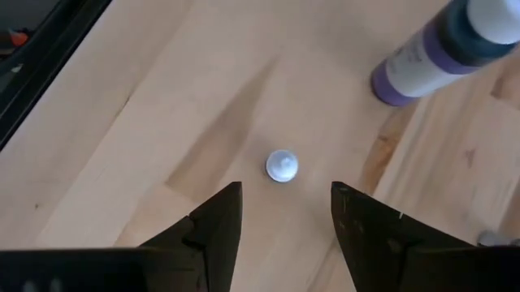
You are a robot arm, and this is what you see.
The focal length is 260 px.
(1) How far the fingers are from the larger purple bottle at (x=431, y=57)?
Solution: approx. 9.8 cm
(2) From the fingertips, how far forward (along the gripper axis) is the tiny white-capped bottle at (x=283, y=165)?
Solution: approx. 3.2 cm
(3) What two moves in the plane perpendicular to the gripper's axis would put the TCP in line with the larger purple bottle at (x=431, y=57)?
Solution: right: 7.2 cm, up: 5.2 cm
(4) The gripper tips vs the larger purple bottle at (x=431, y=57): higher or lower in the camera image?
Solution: lower
